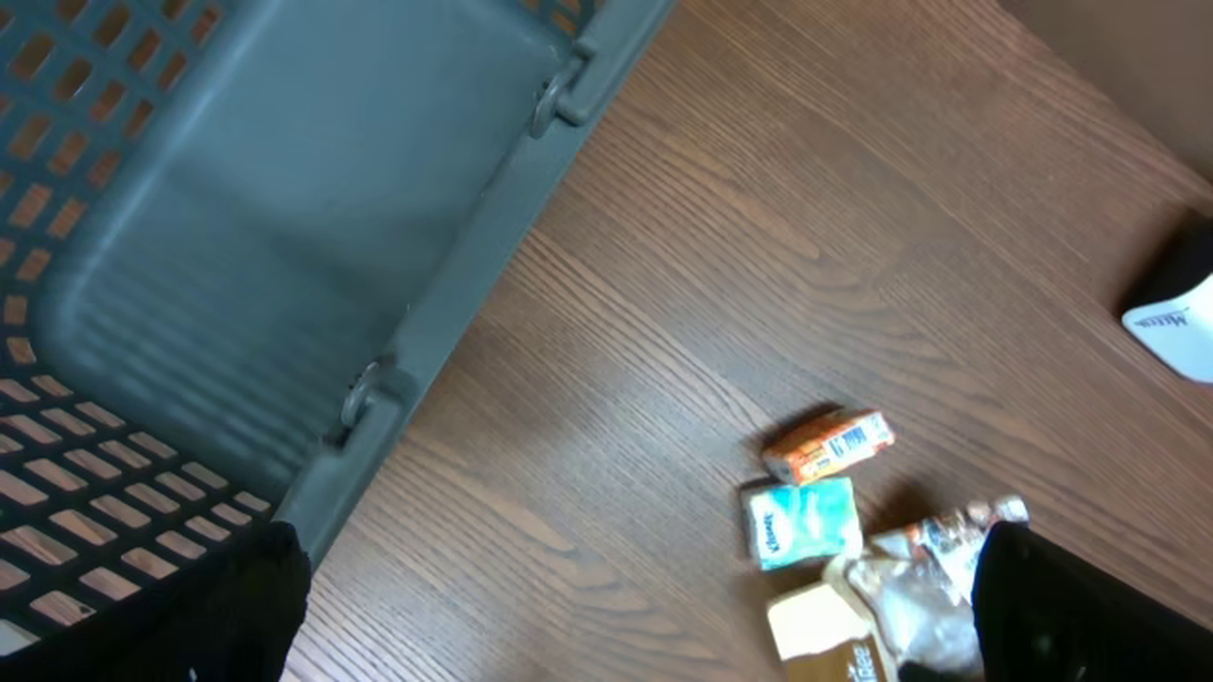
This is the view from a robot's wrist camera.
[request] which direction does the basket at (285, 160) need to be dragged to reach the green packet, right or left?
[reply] right
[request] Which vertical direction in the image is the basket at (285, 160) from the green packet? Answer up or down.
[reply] up
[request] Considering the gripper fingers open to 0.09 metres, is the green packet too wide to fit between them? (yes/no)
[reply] no
